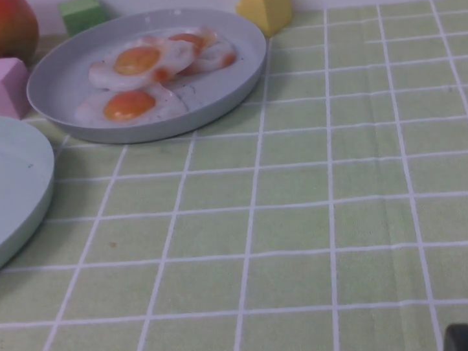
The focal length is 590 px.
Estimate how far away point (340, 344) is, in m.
0.276
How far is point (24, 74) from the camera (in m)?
0.460
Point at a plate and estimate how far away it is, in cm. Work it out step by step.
Position in the image: (211, 92)
Edges: (28, 98), (265, 55)
Apparent size = √((265 − 28)² + (98 − 55)²) = 241 px
Physical size ≈ 18.2 cm
Distance from the camera = focal length × physical size / apparent size = 590 × 18.2 / 241 = 44.6 cm
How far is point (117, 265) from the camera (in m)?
0.331
